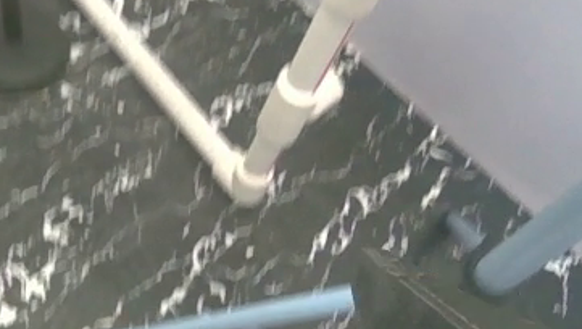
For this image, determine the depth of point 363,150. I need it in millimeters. 722 millimeters
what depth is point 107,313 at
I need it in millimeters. 560 millimeters
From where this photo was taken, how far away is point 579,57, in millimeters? 628 millimeters
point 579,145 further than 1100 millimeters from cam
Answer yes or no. no
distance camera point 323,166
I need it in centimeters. 69.8 centimeters
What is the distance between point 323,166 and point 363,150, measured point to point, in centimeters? 5.0 centimeters
